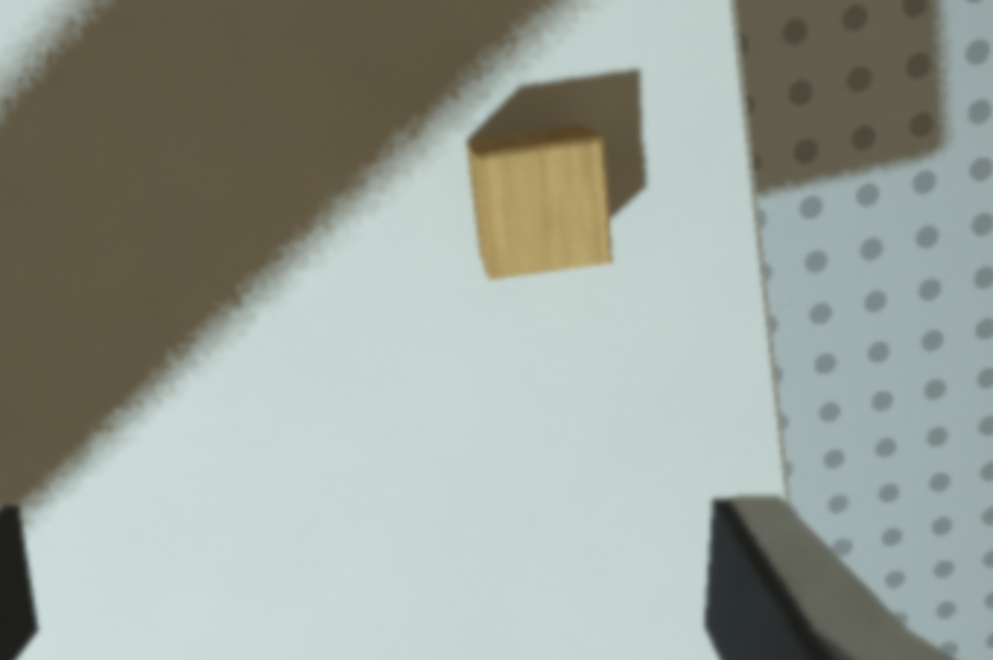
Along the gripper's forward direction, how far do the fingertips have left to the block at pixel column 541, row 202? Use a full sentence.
In the gripper's forward direction, the gap from the tips to the block at pixel column 541, row 202 measures 0.100 m.
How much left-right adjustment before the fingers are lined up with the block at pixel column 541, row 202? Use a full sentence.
Measured sideways from the fingers, the position of the block at pixel column 541, row 202 is 0.027 m right.
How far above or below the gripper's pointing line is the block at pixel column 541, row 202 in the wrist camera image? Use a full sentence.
The up/down offset of the block at pixel column 541, row 202 from the tool axis, in the end effector's frame, is 0.025 m up.
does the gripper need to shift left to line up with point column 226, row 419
Yes
